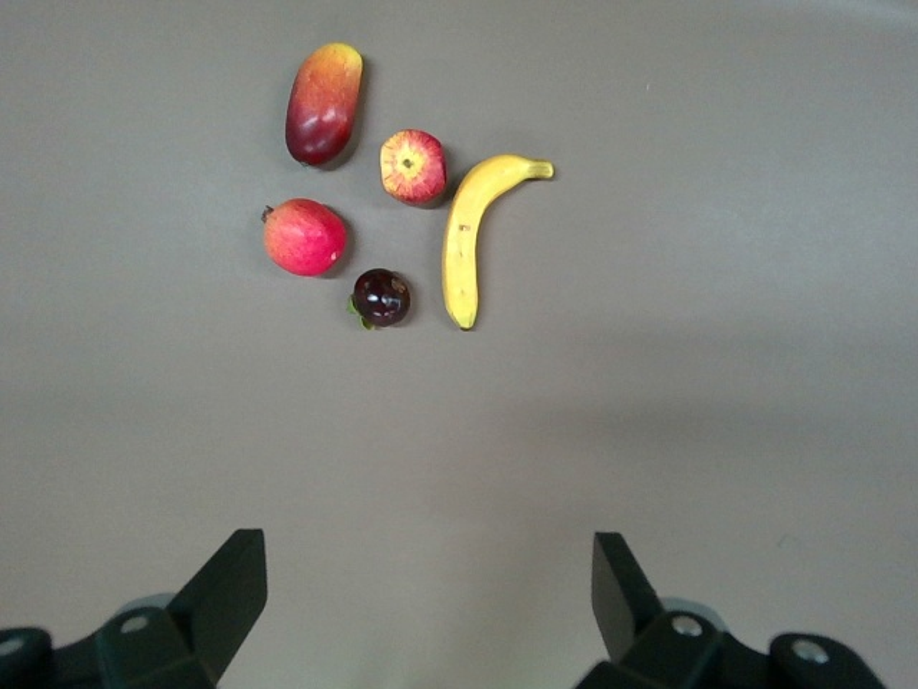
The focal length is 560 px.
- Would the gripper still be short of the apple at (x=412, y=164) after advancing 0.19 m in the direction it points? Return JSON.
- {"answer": true}
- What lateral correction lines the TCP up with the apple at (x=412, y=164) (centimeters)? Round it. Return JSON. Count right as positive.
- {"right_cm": -4}
